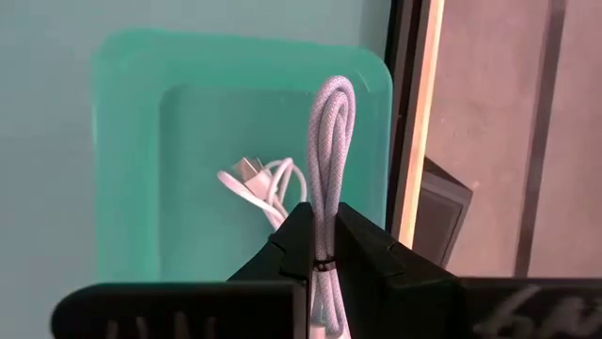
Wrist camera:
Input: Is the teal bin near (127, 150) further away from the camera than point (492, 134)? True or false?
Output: false
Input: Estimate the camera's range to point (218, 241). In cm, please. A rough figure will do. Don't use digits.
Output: nineteen centimetres
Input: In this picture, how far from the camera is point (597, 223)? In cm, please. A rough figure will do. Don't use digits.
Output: one hundred thirty-seven centimetres
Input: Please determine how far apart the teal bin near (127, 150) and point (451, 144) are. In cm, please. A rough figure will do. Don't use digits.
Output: one hundred twenty-three centimetres
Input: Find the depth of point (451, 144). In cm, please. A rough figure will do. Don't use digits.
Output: one hundred nineteen centimetres
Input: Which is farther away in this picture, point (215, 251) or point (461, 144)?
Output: point (461, 144)
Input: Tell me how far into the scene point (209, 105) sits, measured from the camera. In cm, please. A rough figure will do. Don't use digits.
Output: eighteen centimetres
